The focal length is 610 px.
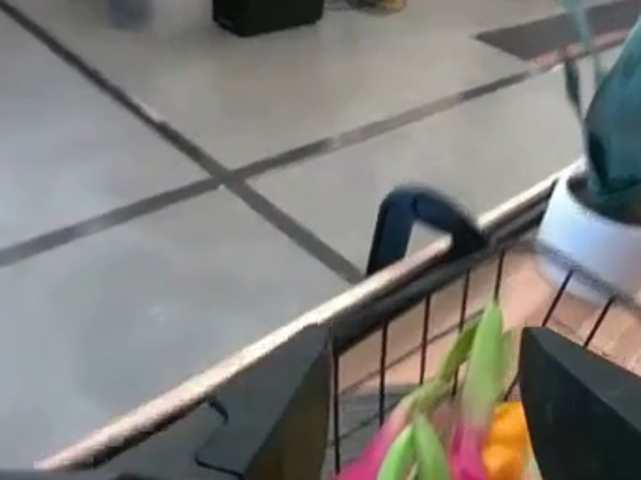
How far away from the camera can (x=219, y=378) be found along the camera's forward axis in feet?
1.228

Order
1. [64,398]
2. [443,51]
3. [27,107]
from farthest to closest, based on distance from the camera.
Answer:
1. [443,51]
2. [27,107]
3. [64,398]

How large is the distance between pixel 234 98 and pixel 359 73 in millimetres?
674

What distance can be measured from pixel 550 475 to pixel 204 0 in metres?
3.717

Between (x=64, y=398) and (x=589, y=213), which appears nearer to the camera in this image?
(x=589, y=213)

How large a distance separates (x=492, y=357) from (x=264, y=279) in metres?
1.395

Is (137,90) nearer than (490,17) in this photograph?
Yes

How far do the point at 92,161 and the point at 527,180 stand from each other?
154.8cm

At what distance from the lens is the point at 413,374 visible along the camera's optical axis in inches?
15.54

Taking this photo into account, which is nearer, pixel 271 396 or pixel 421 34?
pixel 271 396

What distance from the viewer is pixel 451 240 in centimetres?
48.9

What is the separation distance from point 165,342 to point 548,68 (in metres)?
2.676

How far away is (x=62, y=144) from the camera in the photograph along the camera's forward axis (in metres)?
2.127

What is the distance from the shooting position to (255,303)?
159.2 centimetres

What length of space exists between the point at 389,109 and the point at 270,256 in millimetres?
1146

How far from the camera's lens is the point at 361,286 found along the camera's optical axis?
0.453m

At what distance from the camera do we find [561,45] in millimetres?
3542

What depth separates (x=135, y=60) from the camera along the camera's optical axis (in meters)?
2.731

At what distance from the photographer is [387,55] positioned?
3114 millimetres

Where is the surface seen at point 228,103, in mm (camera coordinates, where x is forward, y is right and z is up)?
(2496, -362, 549)

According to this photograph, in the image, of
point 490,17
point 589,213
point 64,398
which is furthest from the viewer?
point 490,17

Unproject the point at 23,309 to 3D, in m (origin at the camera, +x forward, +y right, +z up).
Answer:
(1.521, -0.708, -0.167)

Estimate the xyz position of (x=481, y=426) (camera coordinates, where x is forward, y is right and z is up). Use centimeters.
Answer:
(27.4, 7.5, -8.7)
